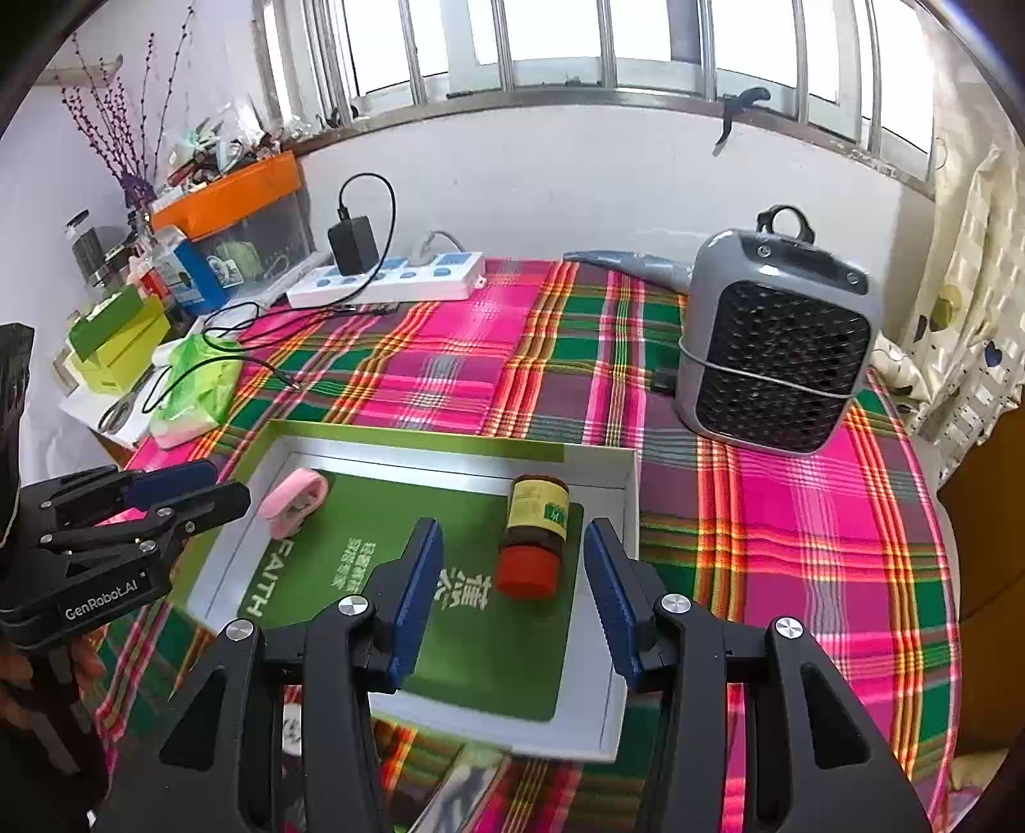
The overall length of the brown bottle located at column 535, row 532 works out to 5.9 cm.
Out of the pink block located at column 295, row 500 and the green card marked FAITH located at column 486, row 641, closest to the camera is the green card marked FAITH.
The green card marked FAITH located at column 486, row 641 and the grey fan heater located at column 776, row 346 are 20.4 cm apart.
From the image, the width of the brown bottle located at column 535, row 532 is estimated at 2.8 cm.
